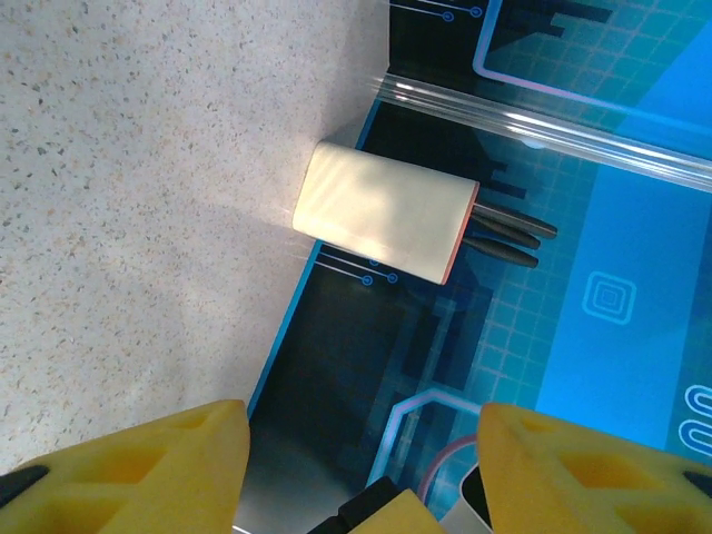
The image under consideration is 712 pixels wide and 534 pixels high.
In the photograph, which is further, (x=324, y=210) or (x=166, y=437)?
(x=324, y=210)

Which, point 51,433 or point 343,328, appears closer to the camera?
point 51,433

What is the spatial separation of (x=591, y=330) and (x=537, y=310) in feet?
0.29

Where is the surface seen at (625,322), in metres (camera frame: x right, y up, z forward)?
(0.438, -0.090, 0.696)

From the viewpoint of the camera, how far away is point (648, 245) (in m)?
0.73

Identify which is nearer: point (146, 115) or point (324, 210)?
point (146, 115)

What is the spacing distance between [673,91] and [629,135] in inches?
4.46

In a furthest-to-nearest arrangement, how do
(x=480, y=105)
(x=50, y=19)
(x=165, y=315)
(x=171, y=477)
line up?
(x=480, y=105) > (x=165, y=315) > (x=50, y=19) > (x=171, y=477)

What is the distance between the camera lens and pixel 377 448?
67.1cm

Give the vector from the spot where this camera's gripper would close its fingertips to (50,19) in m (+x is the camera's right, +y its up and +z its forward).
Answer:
(-0.126, 0.135, 0.082)

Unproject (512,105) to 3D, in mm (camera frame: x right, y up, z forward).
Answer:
(281, 290, 775)

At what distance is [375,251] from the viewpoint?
52.8 cm

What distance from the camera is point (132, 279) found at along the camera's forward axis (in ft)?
0.92

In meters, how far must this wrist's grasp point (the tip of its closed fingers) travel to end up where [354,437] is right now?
0.63

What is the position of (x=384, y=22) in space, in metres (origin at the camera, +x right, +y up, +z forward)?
(0.043, 0.366, 0.646)

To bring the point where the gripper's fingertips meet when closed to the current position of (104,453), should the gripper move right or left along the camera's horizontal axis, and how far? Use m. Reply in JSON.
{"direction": "left", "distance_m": 0.041}

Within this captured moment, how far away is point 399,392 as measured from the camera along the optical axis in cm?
69.2

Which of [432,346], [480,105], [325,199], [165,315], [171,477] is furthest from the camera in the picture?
[480,105]

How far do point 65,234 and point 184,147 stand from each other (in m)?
0.10

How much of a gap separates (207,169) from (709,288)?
79.3 cm

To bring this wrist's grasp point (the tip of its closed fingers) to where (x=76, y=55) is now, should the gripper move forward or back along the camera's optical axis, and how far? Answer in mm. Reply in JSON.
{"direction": "forward", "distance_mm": 97}

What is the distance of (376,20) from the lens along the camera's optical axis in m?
0.61

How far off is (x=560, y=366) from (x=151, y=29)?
69.3 cm

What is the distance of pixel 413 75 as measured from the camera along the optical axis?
794 mm

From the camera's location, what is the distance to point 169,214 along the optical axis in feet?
0.97

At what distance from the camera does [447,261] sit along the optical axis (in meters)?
0.50

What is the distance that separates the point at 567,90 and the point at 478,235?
0.32 m
